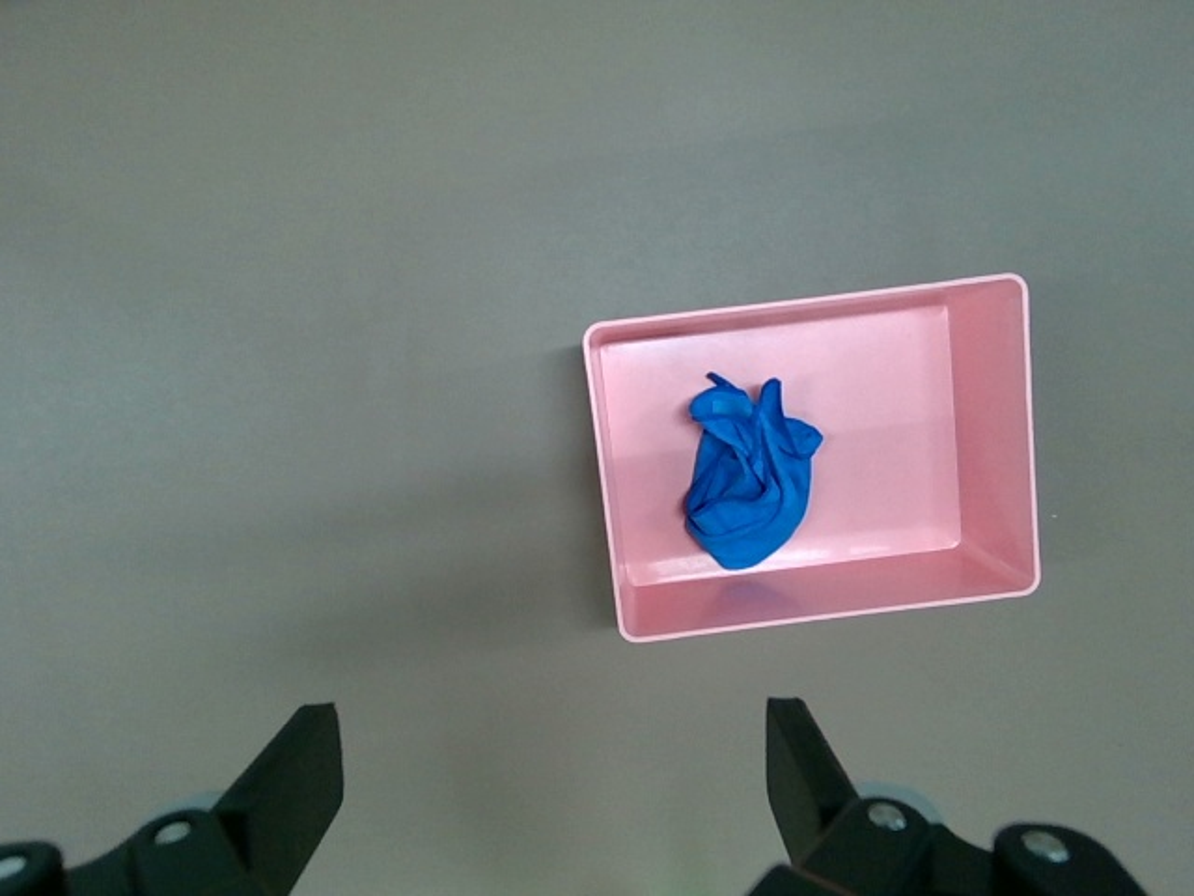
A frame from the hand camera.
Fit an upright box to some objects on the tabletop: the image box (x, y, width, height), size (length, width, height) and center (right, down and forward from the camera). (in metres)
1. pink plastic bin: [584, 274, 455, 368], [0.328, 0.251, 0.077], [0.167, 0.007, 0.586] m

